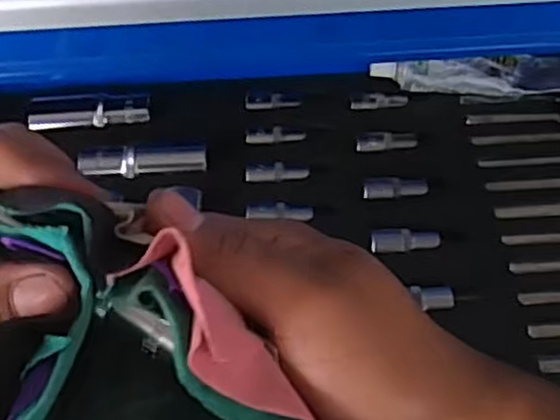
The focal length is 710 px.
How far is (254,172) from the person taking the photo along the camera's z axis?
0.424 m

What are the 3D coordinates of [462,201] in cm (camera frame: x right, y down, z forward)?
(10.4, -0.5, 40.2)

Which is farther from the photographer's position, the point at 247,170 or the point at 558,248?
the point at 247,170

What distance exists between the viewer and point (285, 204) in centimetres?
40.6

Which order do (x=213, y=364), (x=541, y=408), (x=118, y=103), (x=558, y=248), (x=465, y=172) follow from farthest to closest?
(x=118, y=103), (x=465, y=172), (x=558, y=248), (x=541, y=408), (x=213, y=364)

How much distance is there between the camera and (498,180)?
41.1 cm

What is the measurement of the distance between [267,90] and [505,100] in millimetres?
156

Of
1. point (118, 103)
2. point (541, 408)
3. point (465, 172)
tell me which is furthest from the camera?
point (118, 103)

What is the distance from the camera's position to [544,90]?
450 millimetres

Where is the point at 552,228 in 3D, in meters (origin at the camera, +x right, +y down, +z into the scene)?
(0.150, 0.010, 0.386)

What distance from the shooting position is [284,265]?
210 mm

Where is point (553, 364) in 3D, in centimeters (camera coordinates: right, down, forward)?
(13.0, 7.4, 33.3)

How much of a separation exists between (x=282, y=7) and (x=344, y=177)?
103 mm

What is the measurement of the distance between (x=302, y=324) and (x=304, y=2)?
0.242 metres

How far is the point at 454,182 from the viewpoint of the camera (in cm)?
41.2

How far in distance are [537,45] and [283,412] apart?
35.6 cm

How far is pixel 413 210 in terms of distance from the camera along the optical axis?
40.0cm

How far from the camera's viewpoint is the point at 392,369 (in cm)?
20.3

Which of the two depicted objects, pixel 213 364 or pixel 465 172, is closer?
pixel 213 364

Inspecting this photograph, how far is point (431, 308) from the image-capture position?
35.6cm

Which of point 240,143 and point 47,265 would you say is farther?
point 240,143

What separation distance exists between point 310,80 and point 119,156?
0.140m

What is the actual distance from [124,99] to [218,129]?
6.9cm
